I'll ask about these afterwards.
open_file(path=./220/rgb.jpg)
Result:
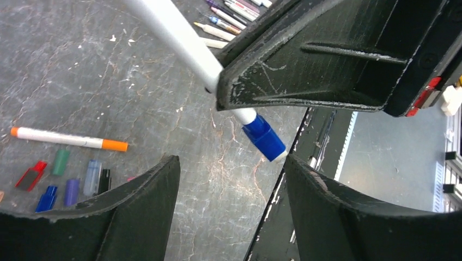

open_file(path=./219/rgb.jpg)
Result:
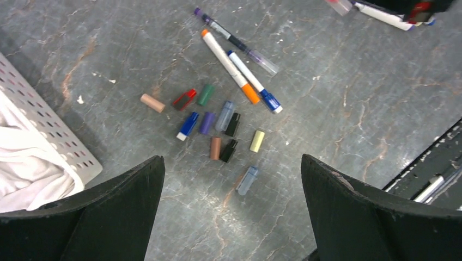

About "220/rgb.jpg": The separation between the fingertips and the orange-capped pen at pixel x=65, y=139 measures 10 in.
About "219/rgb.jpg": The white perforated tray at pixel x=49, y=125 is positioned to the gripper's left.
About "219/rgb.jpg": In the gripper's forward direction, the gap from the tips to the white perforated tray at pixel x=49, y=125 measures 4 in.
